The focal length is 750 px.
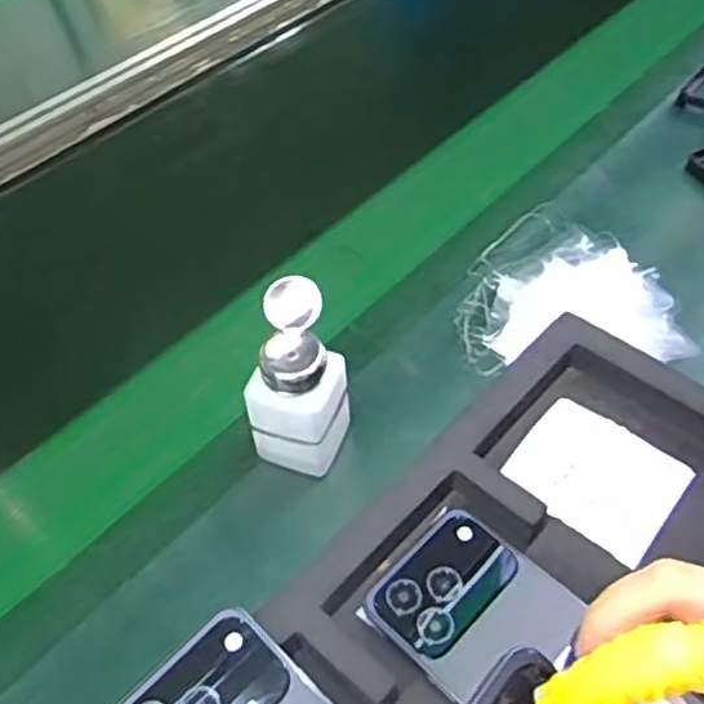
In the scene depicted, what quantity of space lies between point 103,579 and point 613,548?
299mm

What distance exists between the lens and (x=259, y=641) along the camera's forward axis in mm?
335

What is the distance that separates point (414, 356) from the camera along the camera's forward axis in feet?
1.86

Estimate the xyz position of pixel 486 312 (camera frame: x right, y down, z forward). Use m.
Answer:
(0.104, -0.030, 0.579)

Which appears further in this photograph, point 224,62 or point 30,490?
point 224,62

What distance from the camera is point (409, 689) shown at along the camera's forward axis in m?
0.35

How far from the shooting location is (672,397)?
0.42m

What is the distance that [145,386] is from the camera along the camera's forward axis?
24.10 inches

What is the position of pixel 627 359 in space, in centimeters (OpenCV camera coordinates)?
(16.0, 0.4, 43.5)

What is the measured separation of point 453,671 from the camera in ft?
1.14

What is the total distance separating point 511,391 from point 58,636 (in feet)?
0.99

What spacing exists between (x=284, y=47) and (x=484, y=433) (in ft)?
2.21

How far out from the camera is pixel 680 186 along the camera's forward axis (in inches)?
26.48

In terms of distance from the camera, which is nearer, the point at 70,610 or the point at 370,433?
the point at 70,610

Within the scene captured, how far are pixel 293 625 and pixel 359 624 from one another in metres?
0.04

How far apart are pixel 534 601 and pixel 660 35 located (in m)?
0.76

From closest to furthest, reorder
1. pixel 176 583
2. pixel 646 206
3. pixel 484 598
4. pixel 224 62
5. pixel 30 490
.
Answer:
pixel 484 598 < pixel 176 583 < pixel 30 490 < pixel 646 206 < pixel 224 62

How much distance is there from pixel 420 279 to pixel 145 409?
0.788 ft

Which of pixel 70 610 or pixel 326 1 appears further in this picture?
pixel 326 1

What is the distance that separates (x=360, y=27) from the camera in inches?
39.64

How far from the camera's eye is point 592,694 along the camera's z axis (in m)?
0.22

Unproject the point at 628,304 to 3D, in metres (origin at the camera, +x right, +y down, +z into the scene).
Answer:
(0.201, -0.034, 0.544)

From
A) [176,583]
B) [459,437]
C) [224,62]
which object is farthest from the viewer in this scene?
[224,62]
